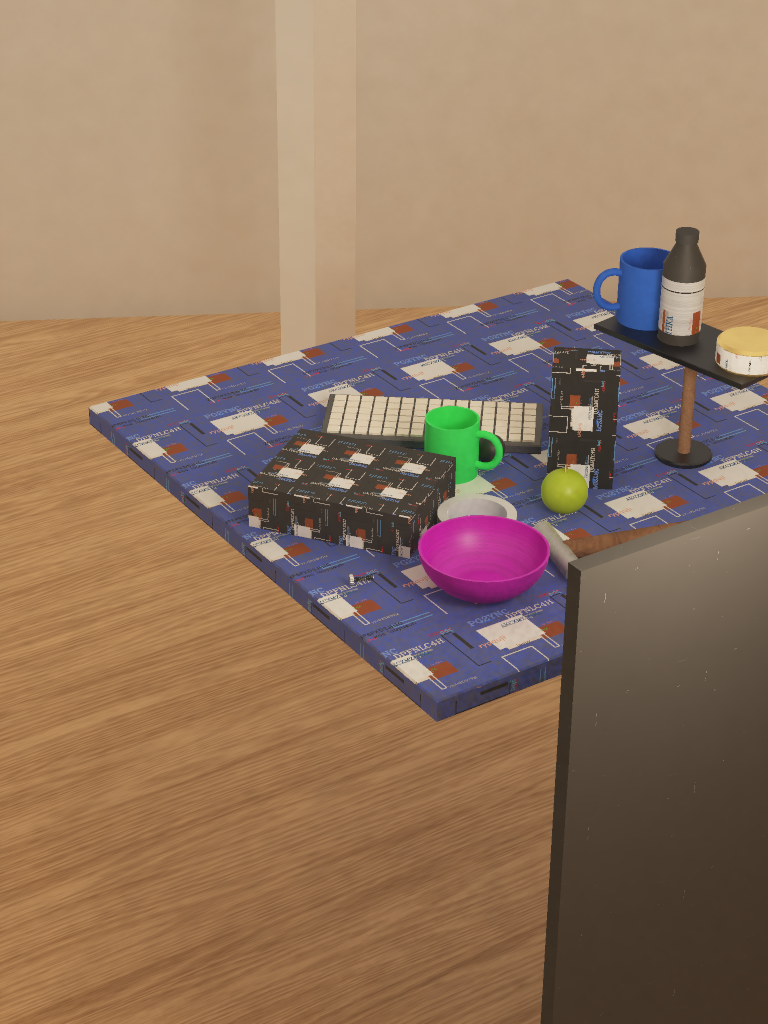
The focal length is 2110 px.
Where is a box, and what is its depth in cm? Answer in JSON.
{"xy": [352, 492], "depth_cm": 263.7}
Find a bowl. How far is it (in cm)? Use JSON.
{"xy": [483, 557], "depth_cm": 259.6}
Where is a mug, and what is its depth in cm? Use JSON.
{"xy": [459, 440], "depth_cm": 274.9}
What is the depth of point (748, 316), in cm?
500.3
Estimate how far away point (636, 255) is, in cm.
282.5
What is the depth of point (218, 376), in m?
3.057
